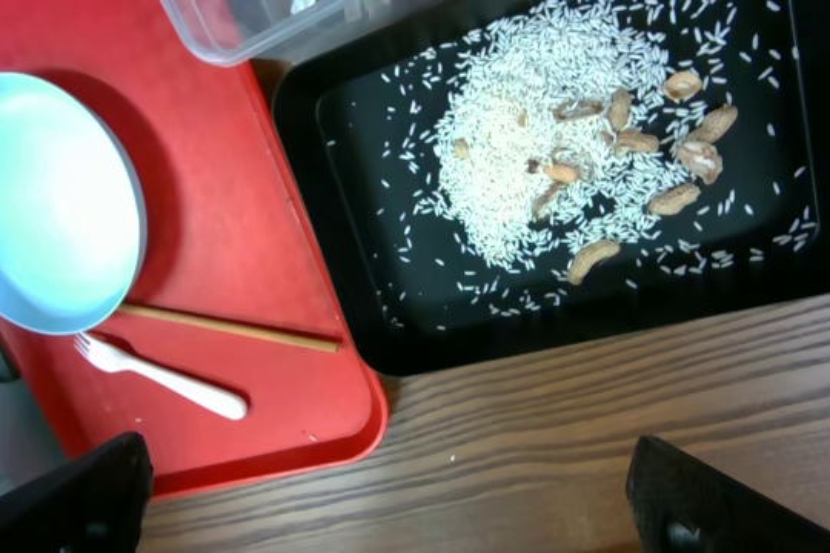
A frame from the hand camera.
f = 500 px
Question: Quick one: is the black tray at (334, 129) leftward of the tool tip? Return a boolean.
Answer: True

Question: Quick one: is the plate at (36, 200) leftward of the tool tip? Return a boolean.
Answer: True

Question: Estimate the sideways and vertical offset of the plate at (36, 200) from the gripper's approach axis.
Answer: Left by 26.5 cm and down by 3.1 cm

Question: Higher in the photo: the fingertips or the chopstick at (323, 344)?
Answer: The chopstick at (323, 344)

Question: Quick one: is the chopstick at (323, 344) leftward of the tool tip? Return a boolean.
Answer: True

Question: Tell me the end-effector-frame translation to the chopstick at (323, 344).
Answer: Left by 4.7 cm, down by 11.7 cm and forward by 22.5 cm

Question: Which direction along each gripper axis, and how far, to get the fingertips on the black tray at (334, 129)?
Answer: Left by 3.5 cm, up by 2.6 cm and forward by 24.3 cm

